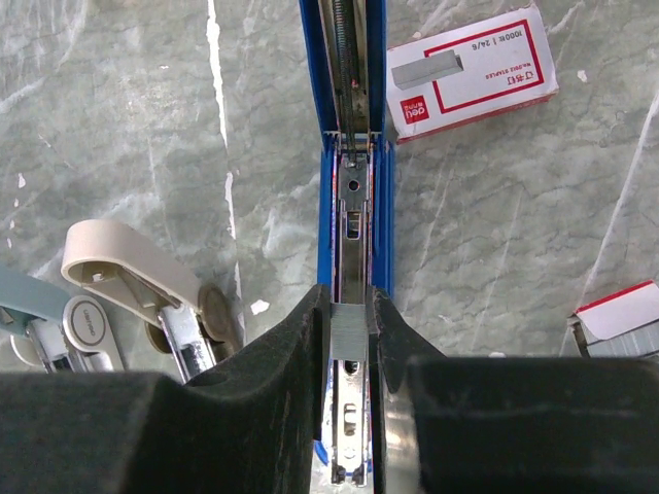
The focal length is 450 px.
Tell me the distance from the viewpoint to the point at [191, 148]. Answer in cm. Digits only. 21.1
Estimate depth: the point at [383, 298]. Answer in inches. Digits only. 5.1
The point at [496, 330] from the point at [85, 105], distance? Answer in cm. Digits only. 21.7
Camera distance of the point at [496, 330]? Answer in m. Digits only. 0.198
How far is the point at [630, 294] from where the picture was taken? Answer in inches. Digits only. 6.9
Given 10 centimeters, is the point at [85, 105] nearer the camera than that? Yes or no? no
